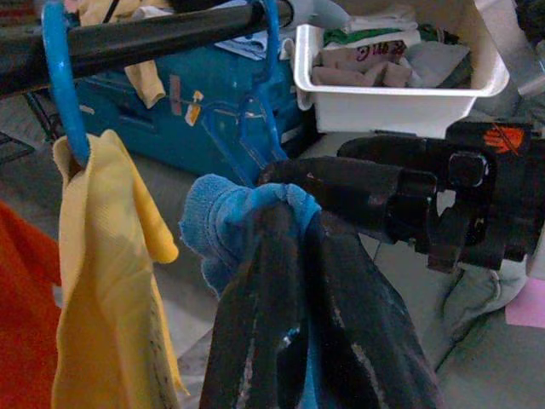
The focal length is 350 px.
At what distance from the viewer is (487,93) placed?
61.9cm

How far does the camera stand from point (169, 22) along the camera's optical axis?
168 mm

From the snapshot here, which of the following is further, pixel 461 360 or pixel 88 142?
pixel 461 360

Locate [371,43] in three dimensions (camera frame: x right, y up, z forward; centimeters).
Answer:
(20.2, 34.5, 73.2)

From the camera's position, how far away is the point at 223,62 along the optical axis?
2.086 feet

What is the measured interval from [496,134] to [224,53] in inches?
24.84

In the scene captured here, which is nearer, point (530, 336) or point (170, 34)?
point (170, 34)

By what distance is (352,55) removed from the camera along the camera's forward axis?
711mm

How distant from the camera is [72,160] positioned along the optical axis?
0.525 ft

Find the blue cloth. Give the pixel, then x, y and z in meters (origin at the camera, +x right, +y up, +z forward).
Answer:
(226,212), at (-0.016, -0.002, 0.108)

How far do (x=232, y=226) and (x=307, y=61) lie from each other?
641 mm

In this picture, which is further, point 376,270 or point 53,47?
point 53,47

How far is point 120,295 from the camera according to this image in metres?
0.171

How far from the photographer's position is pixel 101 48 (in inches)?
5.42

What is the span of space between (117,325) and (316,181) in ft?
0.387

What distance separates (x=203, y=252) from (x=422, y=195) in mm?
79

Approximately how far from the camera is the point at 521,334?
54.0cm

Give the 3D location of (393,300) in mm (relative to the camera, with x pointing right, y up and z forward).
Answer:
(22, -18, 65)
